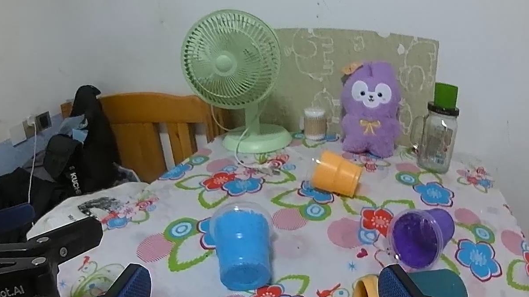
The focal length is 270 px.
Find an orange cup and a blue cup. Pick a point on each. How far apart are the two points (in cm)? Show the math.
Orange cup: pixel (336, 174), depth ≈ 42.0 cm
Blue cup: pixel (241, 228), depth ≈ 28.9 cm
Gap in the image plane ≈ 15.4 cm
Depth gap = 42.0 - 28.9 = 13.1 cm
Straight-line distance = √(gap in the image plane² + depth gap²) = √(15.4² + 13.1²) = 20.2 cm
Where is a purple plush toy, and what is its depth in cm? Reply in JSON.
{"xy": [371, 96], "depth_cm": 54.5}
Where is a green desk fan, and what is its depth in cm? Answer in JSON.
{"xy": [231, 58], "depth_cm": 48.5}
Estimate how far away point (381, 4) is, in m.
0.492
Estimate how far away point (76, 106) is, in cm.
92.1
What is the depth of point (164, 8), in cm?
68.3
